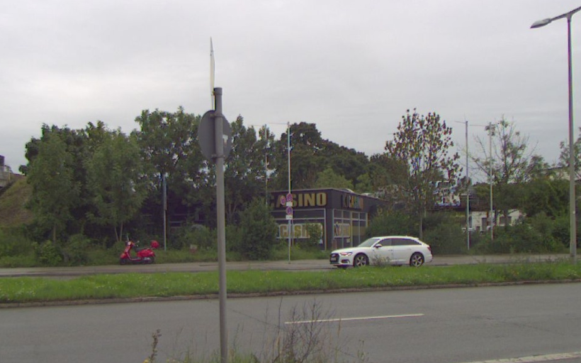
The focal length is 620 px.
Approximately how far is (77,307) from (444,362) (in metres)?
7.23

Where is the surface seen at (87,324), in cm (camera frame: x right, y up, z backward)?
(-336, -226, -978)

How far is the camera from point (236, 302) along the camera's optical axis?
12.7 metres

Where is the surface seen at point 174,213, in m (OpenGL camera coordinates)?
(-8.82, -2.28, -45.92)

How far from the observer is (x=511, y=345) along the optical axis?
8.68 metres

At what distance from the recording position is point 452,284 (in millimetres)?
16344

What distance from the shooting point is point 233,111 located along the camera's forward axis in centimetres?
4086

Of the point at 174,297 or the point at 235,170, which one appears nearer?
the point at 174,297

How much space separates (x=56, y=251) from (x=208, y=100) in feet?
91.1

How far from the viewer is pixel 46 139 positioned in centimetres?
3585

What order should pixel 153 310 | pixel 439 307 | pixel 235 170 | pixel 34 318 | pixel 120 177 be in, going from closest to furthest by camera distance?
pixel 34 318
pixel 153 310
pixel 439 307
pixel 120 177
pixel 235 170

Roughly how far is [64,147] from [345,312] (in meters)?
22.9

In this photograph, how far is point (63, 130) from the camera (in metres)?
36.9

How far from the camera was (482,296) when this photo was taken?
46.3 ft

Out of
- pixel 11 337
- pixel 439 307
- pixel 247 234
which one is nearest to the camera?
pixel 11 337

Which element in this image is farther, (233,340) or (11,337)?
(11,337)

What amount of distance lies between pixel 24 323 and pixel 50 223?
72.7 ft

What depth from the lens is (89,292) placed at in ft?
43.2

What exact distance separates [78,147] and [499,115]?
2689 cm

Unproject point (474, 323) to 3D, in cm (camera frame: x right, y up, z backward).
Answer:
(299, -227, -1051)

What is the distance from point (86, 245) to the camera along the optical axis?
32718 mm

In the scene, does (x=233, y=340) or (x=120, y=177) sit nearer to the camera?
(x=233, y=340)

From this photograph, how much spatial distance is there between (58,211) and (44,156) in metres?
2.76
